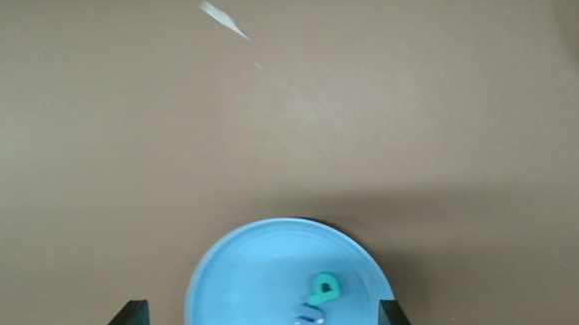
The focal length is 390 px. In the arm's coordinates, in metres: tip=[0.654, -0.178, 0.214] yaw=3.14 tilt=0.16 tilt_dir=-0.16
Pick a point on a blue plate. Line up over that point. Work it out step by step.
Blue plate: at (251, 283)
Where the gripper would land: (315, 212)
Offset right in the image ≈ -0.062 m
Offset up in the image ≈ -0.069 m
Image right, in the arm's axes = (cos(yaw), sin(yaw)) = (cos(3.14), sin(3.14)) = (-1.000, 0.002)
Image up, in the arm's axes = (-sin(yaw), cos(yaw)) = (-0.002, -1.000)
Move = offset right × image right + offset up × image up = -0.062 × (-1.000, 0.002) + (-0.069) × (-0.002, -1.000) = (0.062, 0.069) m
Target = tip + move = (0.654, -0.178) + (0.062, 0.069) = (0.716, -0.109) m
Distance to move = √(0.062² + 0.069²) = 0.093 m
Lined up already (within 0.02 m)? 0.093 ≥ 0.02, so no
